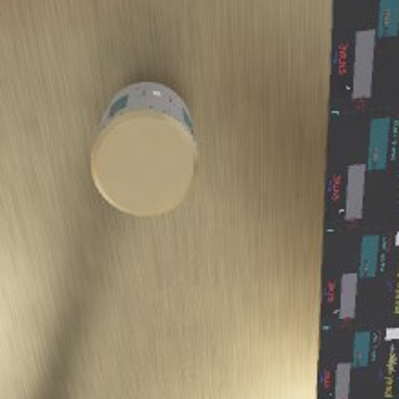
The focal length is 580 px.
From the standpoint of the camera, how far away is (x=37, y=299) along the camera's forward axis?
55.1 centimetres

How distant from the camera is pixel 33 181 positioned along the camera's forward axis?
0.510 metres

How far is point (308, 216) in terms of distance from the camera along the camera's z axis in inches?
21.27

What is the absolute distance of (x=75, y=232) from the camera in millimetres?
529

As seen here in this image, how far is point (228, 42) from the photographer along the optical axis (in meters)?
0.484
